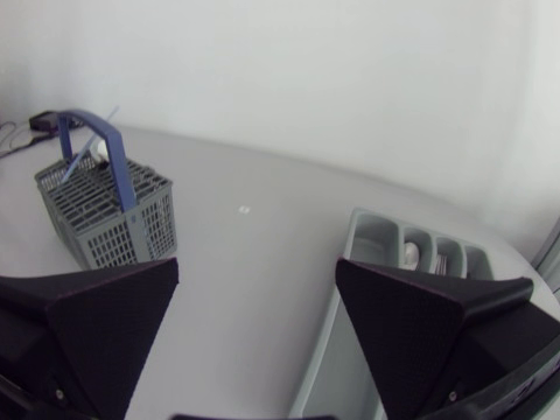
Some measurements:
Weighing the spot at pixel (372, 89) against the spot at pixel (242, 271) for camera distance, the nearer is the spot at pixel (242, 271).
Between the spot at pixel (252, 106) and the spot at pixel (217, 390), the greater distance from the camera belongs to the spot at pixel (252, 106).
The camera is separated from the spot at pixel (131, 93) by 726 millimetres.
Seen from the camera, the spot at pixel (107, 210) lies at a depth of 256 millimetres.
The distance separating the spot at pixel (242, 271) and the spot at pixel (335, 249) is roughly 163 millimetres.
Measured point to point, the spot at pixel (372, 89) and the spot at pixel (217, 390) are 655 millimetres apart.
